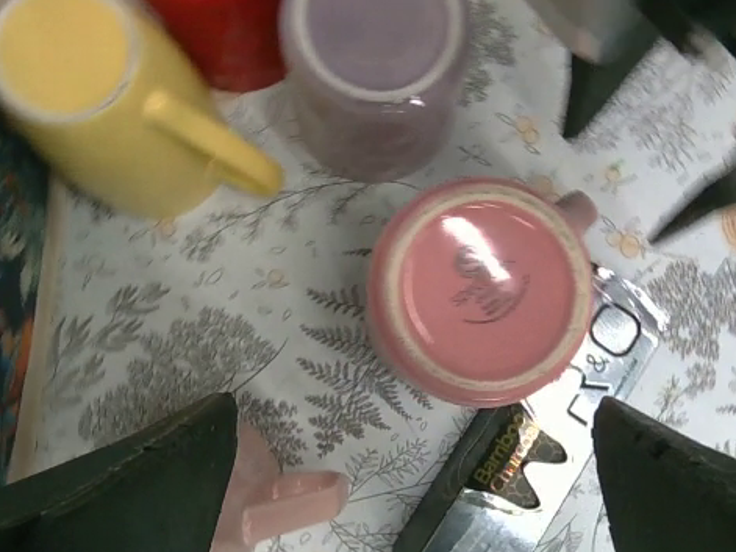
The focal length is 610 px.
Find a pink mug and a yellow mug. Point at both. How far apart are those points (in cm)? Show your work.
Pink mug: at (480, 282), depth ≈ 22.5 cm
Yellow mug: at (108, 99), depth ≈ 22.6 cm
Gap across the image ≈ 15.5 cm
Depth gap = 22.6 - 22.5 = 0.1 cm
Straight-line distance = sqrt(gap across the image^2 + depth gap^2) = sqrt(15.5^2 + 0.1^2) = 15.5 cm
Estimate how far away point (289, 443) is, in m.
0.326
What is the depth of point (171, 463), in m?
0.111
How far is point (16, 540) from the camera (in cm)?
6.9
